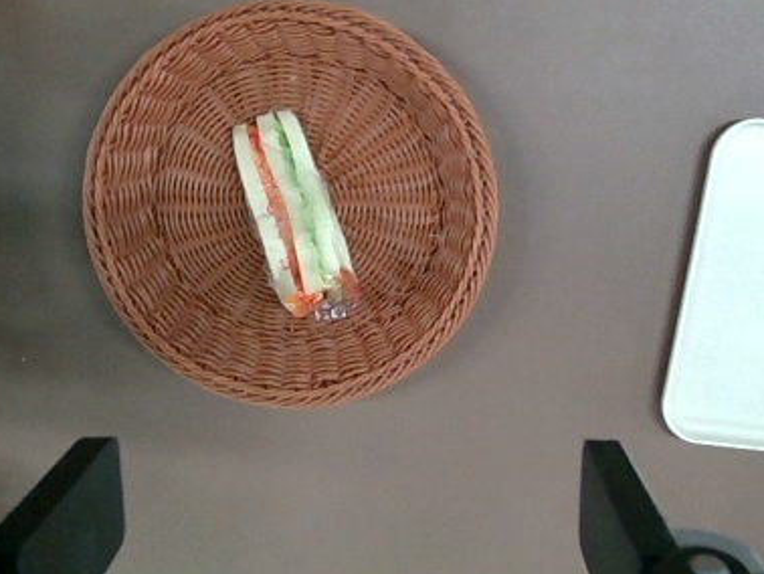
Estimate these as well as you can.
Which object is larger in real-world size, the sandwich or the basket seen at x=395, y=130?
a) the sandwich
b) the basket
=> b) the basket
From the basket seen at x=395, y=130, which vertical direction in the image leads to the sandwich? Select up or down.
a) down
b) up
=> a) down
